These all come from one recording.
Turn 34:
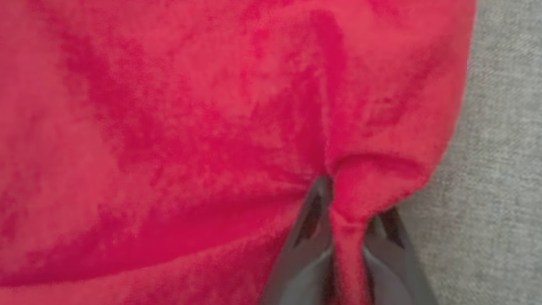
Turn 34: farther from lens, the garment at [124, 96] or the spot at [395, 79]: the garment at [124, 96]
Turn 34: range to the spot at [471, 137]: 9.6 cm
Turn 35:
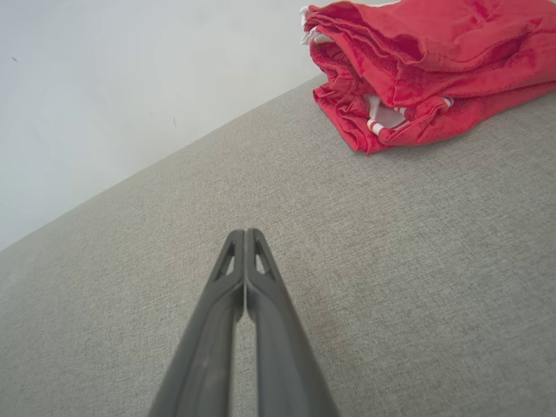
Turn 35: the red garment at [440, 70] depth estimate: 19.0 cm
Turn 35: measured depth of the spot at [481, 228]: 16.2 cm
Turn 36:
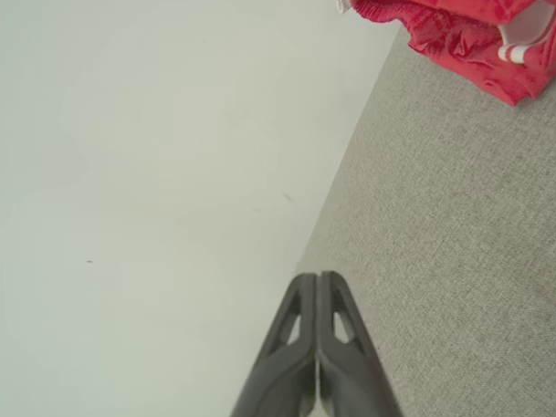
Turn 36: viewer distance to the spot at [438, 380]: 19.7 cm
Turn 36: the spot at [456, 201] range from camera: 23.7 cm
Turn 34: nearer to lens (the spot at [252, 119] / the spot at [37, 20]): the spot at [252, 119]
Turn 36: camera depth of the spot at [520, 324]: 16.4 cm
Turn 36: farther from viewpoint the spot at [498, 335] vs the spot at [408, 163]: the spot at [408, 163]
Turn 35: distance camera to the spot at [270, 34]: 56.0 cm
